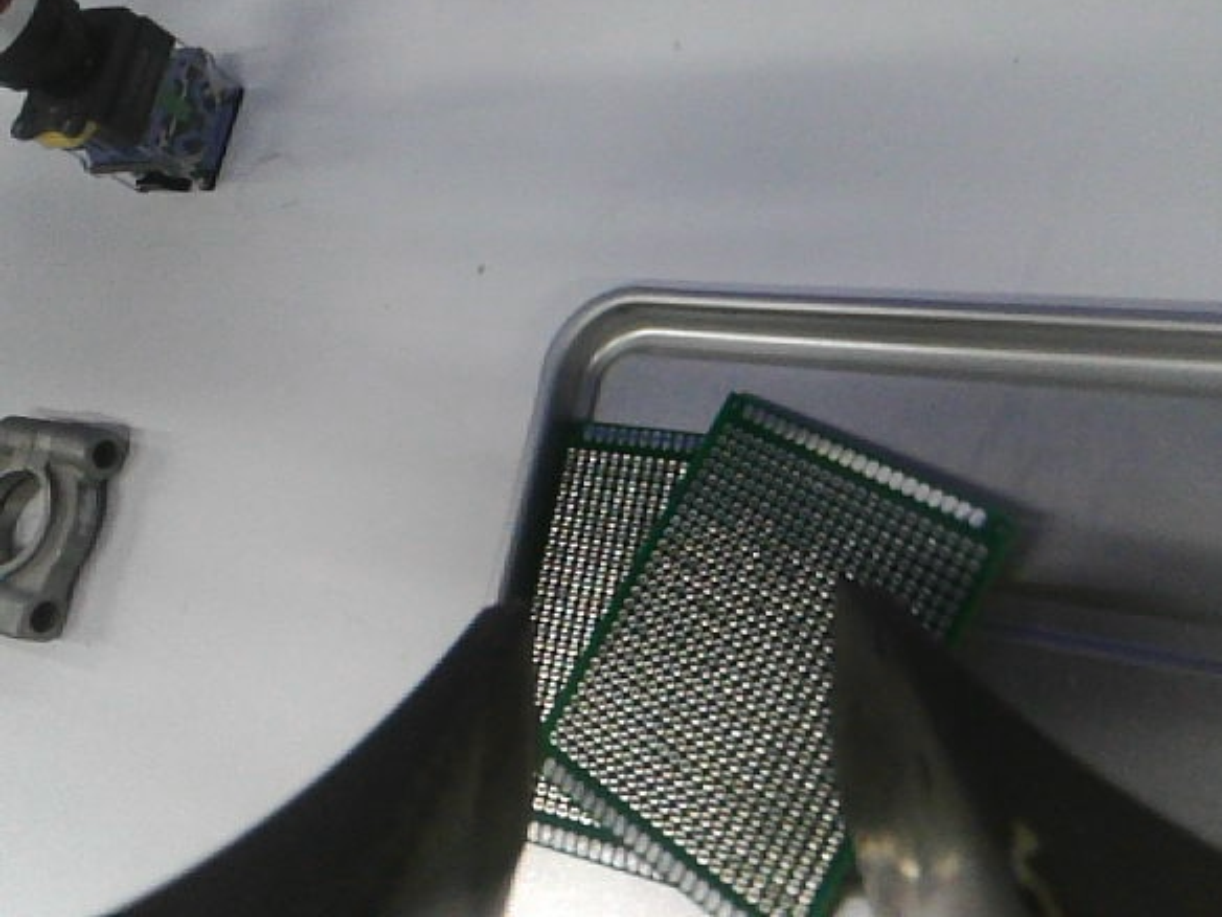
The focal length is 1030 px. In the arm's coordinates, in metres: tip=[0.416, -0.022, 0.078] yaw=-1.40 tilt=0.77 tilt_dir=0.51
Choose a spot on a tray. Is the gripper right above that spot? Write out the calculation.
Tray: at (1160, 624)
Going straight down, the gripper lands at: (817, 707)
Offset right in the image ~ 0.057 m
Offset up in the image ~ 0.011 m
Image right, in the arm's axes = (cos(yaw), sin(yaw)) = (cos(-1.40), sin(-1.40)) = (0.170, -0.985)
Image up, in the arm's axes = (-sin(yaw), cos(yaw)) = (0.985, 0.170)
Move = offset right * image right + offset up * image up = 0.057 * (0.170, -0.985) + 0.011 * (0.985, 0.170) = (0.021, -0.054) m
New position = tip + move = (0.416, -0.022) + (0.021, -0.054) = (0.437, -0.076) m
Length of the move = sqrt(0.021**2 + (-0.054)**2) = 0.058 m
Lined up (within 0.02 m)? 0.058 >= 0.02, so no
